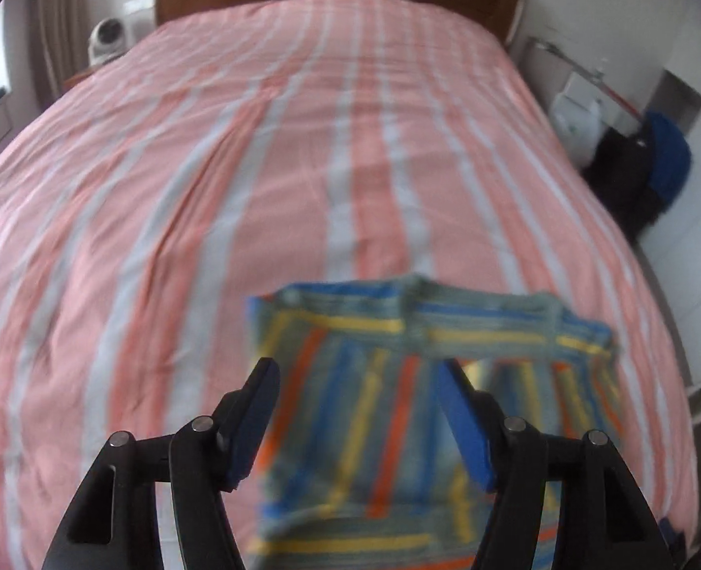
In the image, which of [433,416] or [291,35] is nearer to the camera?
[433,416]

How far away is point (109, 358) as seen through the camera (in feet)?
0.572

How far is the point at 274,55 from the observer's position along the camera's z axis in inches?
23.64

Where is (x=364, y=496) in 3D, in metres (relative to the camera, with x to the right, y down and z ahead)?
(0.008, 0.134, 0.158)

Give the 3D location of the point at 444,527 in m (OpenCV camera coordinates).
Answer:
(0.062, 0.164, 0.148)

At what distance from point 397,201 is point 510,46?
152.6 centimetres

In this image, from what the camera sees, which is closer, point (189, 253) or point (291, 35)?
point (189, 253)

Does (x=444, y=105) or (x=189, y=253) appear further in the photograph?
(x=444, y=105)

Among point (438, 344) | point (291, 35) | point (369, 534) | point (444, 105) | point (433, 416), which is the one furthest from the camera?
point (291, 35)

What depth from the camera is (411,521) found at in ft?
0.493

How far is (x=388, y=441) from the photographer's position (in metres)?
0.184

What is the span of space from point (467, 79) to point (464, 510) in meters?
1.082

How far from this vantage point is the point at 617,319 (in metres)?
0.286

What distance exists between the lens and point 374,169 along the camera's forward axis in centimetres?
35.8

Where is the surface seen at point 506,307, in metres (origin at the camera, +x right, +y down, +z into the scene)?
(0.151, 0.022, 0.266)

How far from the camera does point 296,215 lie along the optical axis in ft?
0.945

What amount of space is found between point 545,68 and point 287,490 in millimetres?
1785

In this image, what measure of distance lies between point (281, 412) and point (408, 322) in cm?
12.1

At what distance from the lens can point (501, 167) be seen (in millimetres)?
434

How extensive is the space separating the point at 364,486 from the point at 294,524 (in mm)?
52

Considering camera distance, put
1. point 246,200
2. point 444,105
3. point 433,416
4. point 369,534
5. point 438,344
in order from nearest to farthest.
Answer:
point 369,534, point 433,416, point 438,344, point 246,200, point 444,105

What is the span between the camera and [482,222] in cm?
33.8

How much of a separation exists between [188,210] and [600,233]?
0.589 meters
